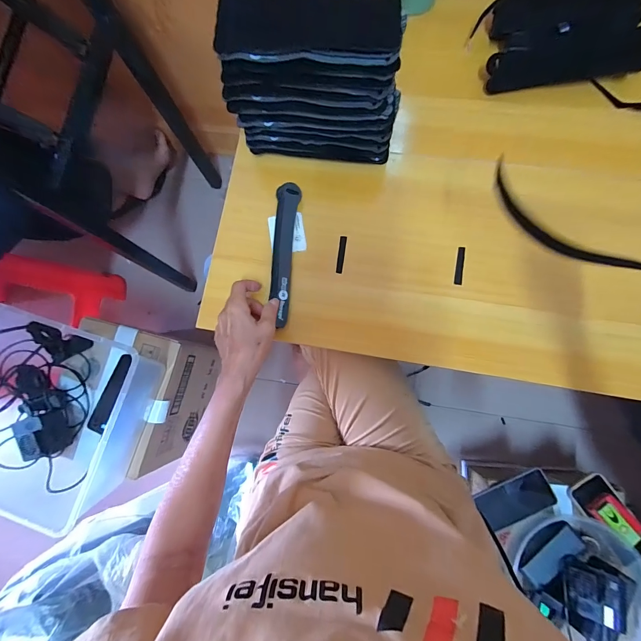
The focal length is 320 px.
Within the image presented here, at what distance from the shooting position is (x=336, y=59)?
0.36 meters

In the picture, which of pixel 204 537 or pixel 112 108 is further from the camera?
pixel 112 108

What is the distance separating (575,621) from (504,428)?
0.38 meters

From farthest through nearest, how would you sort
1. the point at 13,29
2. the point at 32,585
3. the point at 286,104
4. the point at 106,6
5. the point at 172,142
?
the point at 172,142 → the point at 32,585 → the point at 106,6 → the point at 13,29 → the point at 286,104

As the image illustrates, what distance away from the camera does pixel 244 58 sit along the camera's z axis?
1.188ft

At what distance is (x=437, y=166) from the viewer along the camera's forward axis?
47.4 centimetres

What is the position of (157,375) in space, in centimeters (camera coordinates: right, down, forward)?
(-32.9, 11.1, 65.3)

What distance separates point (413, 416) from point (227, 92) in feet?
1.63

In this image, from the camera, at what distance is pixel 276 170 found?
492 millimetres

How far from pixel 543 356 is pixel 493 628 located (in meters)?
0.32

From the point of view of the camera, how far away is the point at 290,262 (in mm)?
448

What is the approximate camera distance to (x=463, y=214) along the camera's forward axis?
446 mm

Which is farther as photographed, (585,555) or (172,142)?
(172,142)

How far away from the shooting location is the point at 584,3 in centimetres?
44.1

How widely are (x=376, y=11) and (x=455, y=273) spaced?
308mm

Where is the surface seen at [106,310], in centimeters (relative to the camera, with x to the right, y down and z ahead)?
(-62.0, -2.9, 94.0)

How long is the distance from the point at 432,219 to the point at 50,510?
93.6 cm

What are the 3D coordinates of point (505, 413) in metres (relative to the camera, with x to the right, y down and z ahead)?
(0.493, 0.248, 0.862)

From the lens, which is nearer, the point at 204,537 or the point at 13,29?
the point at 204,537

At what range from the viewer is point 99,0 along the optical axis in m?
0.54

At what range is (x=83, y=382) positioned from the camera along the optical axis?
66.7cm

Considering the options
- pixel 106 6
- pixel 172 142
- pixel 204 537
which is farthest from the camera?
pixel 172 142

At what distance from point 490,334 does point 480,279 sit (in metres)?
0.07
